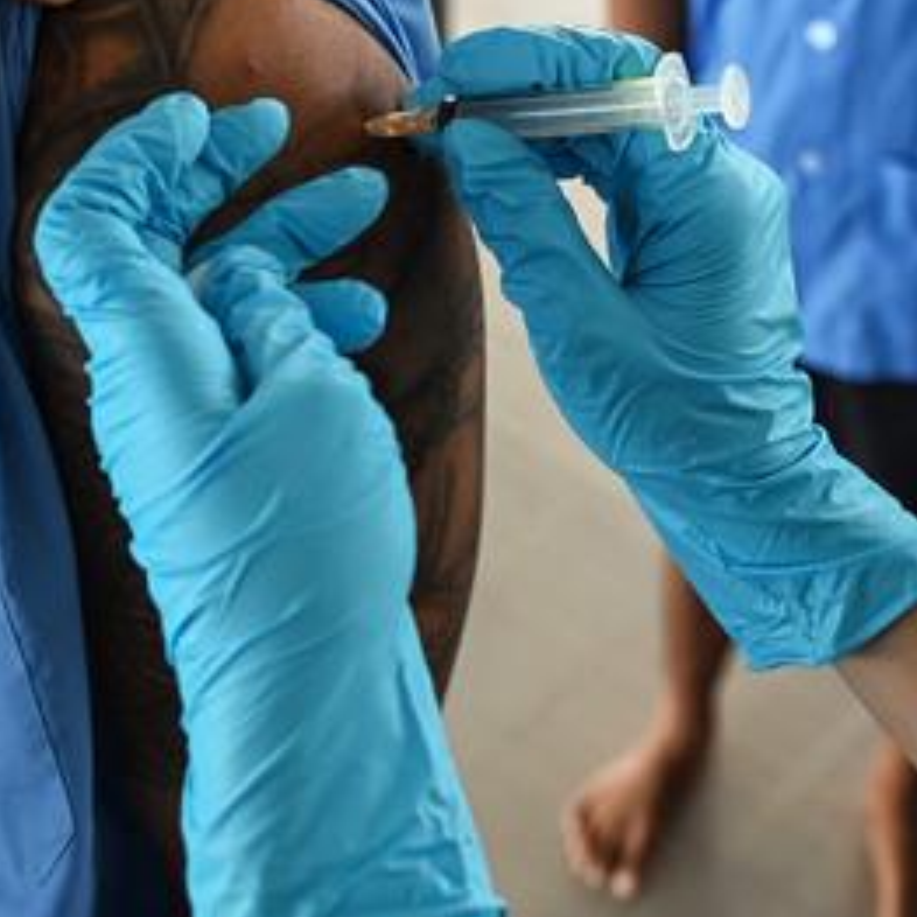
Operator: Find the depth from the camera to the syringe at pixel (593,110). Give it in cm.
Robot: Roughly 68.1 centimeters.
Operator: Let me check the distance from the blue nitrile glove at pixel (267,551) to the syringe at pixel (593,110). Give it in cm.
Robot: Roughly 14.4 centimeters.
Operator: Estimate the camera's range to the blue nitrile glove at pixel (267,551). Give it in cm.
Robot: Roughly 63.9 centimeters.
